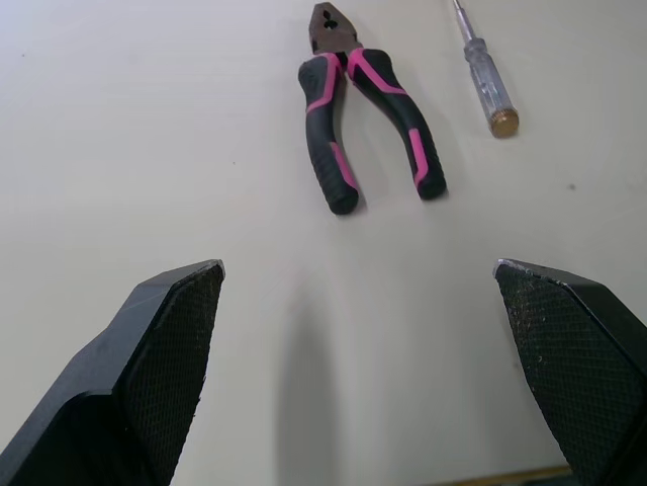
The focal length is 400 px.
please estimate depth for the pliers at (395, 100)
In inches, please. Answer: The pliers at (395, 100) sits about 7.4 in away.
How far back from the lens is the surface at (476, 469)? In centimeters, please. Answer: Approximately 11.4 cm.
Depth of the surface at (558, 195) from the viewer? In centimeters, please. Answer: Roughly 16.8 cm.
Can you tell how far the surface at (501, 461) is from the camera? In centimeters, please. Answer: Close to 11.3 cm.
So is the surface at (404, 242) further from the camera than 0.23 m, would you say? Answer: nope
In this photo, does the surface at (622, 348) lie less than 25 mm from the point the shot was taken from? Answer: nope
